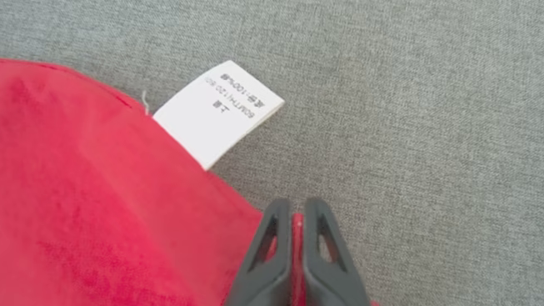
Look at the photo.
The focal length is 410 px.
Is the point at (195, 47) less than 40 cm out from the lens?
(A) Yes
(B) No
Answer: A
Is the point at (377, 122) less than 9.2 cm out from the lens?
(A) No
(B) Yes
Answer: A
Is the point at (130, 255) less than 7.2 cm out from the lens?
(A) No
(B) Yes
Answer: A
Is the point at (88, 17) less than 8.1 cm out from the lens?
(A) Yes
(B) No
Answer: B
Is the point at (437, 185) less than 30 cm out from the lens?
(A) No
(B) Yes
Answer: B
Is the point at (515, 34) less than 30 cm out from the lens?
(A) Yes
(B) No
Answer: A
